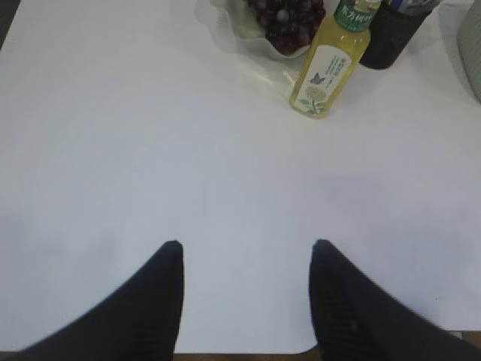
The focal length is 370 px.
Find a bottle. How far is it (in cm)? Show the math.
Pixel: (340, 44)
Edges: (312, 42), (356, 64)
Apparent size = √((356 - 312)² + (64 - 42)²) = 49 px
True size ≈ 5.8 cm
Distance from the camera = focal length × true size / apparent size = 370 × 5.8 / 49 = 43.8 cm
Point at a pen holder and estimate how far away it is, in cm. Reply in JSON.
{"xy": [393, 28], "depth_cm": 52.9}
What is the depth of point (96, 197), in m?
0.43
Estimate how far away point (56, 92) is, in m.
0.48
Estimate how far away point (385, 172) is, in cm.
49.8
